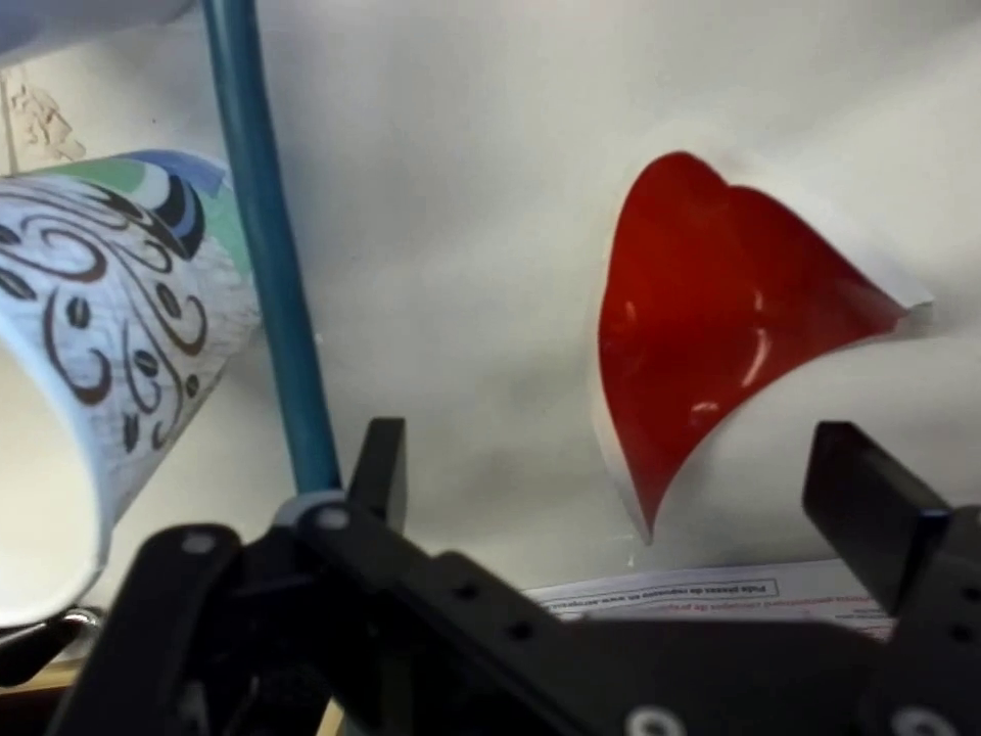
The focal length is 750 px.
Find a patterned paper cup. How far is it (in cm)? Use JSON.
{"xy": [39, 296], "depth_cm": 12.9}
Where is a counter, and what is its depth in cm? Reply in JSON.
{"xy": [460, 255], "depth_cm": 22.1}
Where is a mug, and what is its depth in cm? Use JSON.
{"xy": [107, 293], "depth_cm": 14.4}
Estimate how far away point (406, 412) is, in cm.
25.1
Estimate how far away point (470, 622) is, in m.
0.086
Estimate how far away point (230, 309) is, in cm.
18.9
